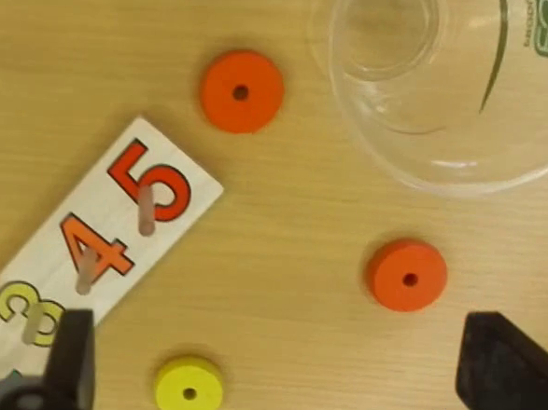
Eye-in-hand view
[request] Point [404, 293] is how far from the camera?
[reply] 354 millimeters.
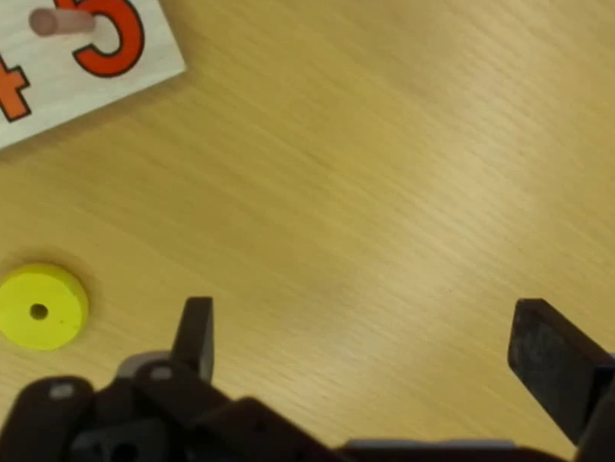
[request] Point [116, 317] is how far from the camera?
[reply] 232 millimeters.
